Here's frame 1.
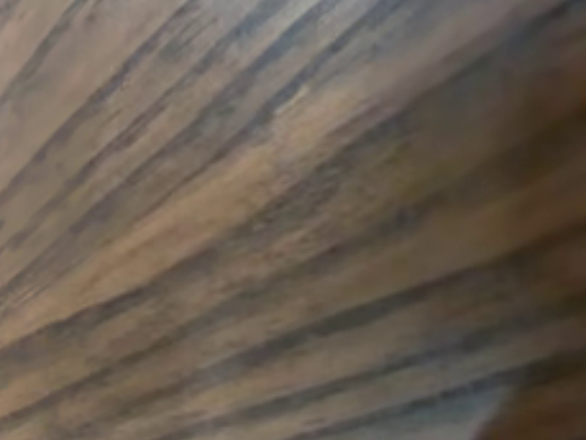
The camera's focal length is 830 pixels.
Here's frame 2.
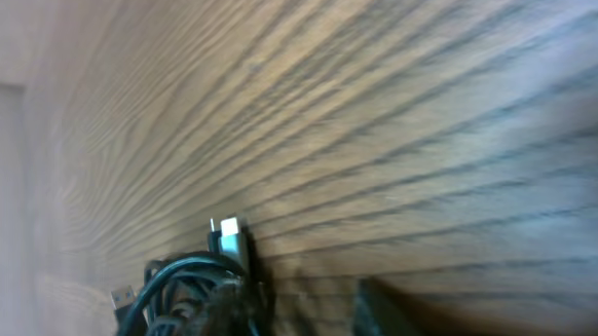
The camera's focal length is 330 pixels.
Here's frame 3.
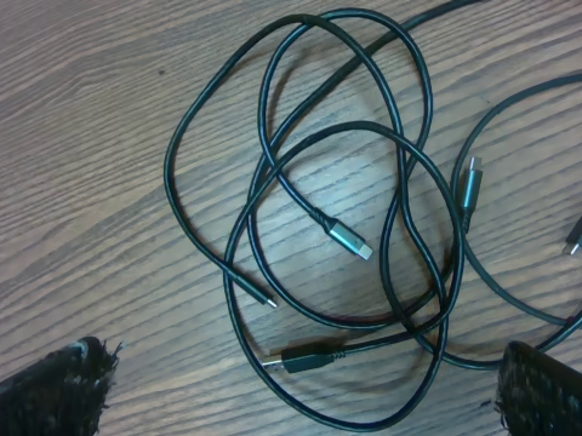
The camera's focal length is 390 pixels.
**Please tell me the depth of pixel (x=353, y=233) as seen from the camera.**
approx. 9.0 in

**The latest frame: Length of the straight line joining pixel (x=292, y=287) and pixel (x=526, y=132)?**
approx. 6.5 in

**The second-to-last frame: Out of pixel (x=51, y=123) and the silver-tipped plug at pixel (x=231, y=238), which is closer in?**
the silver-tipped plug at pixel (x=231, y=238)

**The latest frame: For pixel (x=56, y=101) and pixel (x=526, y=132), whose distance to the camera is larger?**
pixel (x=56, y=101)

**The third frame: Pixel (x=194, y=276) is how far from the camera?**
approx. 9.9 in

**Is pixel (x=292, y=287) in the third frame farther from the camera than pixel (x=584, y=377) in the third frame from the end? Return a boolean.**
true

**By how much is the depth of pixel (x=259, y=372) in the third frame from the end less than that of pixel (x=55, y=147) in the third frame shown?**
6.6 in

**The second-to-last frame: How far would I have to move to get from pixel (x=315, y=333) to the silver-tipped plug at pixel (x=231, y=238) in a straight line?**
approx. 1.9 in

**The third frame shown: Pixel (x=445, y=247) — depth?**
approx. 8.9 in

